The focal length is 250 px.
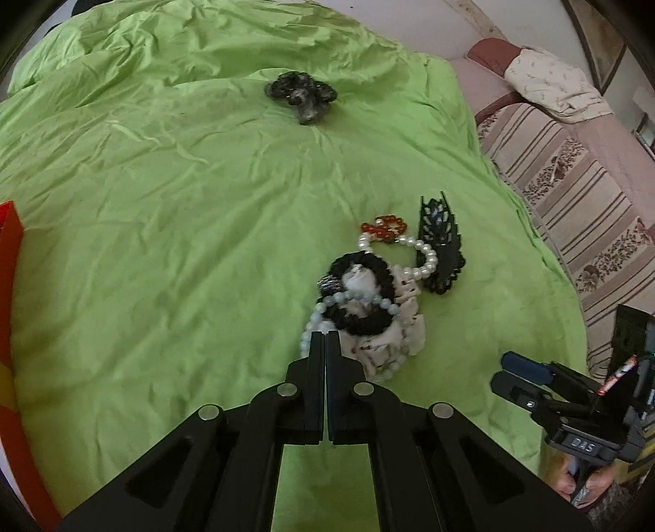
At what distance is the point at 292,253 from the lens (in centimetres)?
16.8

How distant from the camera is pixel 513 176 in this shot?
48.7 cm

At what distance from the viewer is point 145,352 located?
0.097m

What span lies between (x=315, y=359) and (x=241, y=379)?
0.149 feet

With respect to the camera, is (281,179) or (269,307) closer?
(269,307)

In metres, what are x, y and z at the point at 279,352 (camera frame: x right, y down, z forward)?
(-0.025, 0.042, 0.130)

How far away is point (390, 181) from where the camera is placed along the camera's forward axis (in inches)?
11.50

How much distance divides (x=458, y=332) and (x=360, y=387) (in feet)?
0.507

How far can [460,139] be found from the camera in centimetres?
43.2

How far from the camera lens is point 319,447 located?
0.106m

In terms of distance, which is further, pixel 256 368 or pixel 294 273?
pixel 294 273

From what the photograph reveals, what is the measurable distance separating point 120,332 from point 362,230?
7.60 inches

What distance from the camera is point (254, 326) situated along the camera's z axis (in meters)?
0.132

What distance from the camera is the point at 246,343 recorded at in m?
0.125

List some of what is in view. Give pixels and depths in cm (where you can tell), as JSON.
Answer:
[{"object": "red tray", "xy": [10, 287]}, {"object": "white dotted scrunchie", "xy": [393, 332], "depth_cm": 13.3}, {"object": "striped sofa", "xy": [573, 184]}, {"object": "pearl bracelet", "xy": [422, 254]}, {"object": "black scrunchie", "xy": [360, 287], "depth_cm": 14.3}, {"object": "dark grey scrunchie", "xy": [303, 92], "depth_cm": 26.6}]

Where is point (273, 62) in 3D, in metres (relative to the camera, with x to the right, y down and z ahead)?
(-0.085, -0.342, 0.294)

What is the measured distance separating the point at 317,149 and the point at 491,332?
272mm

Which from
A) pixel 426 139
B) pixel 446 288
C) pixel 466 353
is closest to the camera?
pixel 466 353
